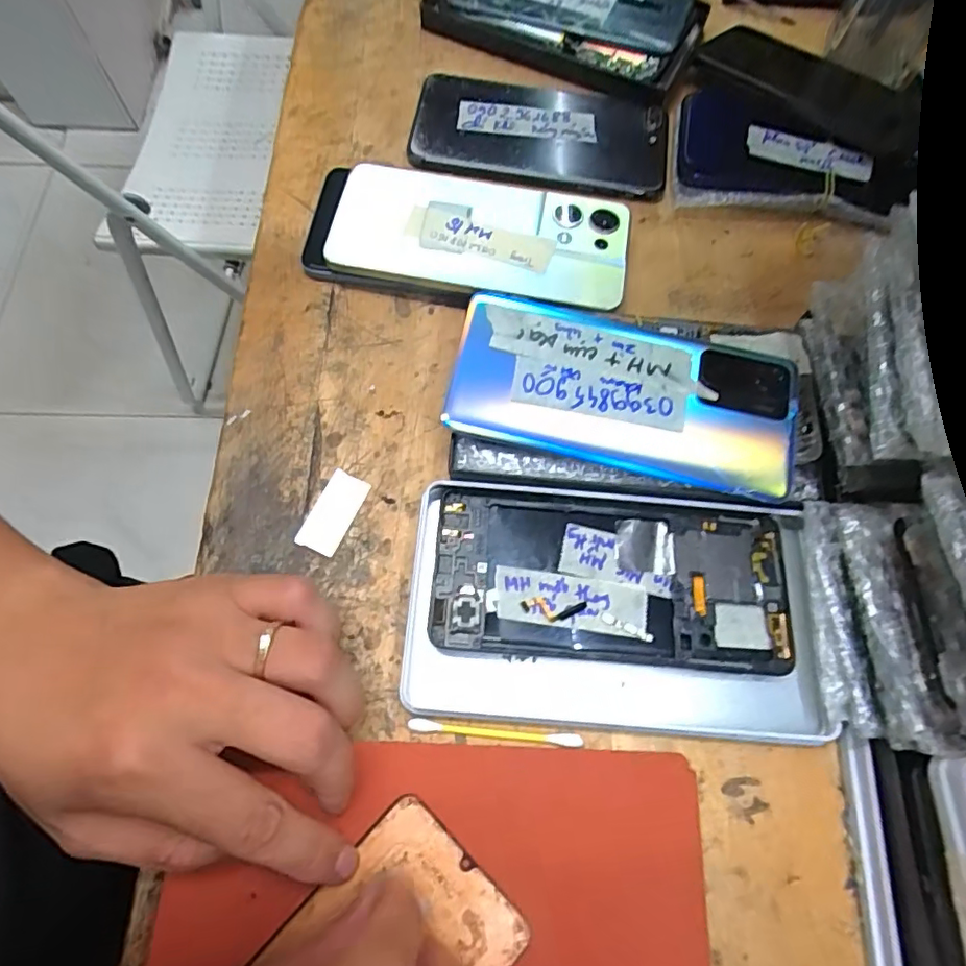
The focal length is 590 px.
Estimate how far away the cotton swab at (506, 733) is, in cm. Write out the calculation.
Opposite edges: (406, 725), (583, 742)
Actual size across the line of sight ≈ 7.4 cm
Size in the image = √((583 − 406)² + (742 − 725)²) = 178 px
Distance from the camera = focal length × actual size ÷ size in the image = 590 × 7.4 ÷ 178 = 24.5 cm
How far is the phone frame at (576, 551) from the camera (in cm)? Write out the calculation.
Opposite edges: (434, 569), (788, 597)
Actual size across the line of sight ≈ 15.9 cm
Size in the image = √((788 − 434)² + (597 − 569)²) = 355 px
Distance from the camera = focal length × actual size ÷ size in the image = 590 × 15.9 ÷ 355 = 26.4 cm
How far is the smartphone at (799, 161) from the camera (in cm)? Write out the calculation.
Opposite edges: (675, 142), (915, 168)
Actual size across the line of sight ≈ 14.0 cm
Size in the image = √((915 − 675)² + (168 − 142)²) = 241 px
Distance from the camera = focal length × actual size ÷ size in the image = 590 × 14.0 ÷ 241 = 34.3 cm
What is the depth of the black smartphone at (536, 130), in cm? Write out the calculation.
Opposite edges: (413, 118), (667, 156)
Actual size across the line of sight ≈ 15.3 cm
Size in the image = √((667 − 413)² + (156 − 118)²) = 257 px
Distance from the camera = focal length × actual size ÷ size in the image = 590 × 15.3 ÷ 257 = 35.1 cm
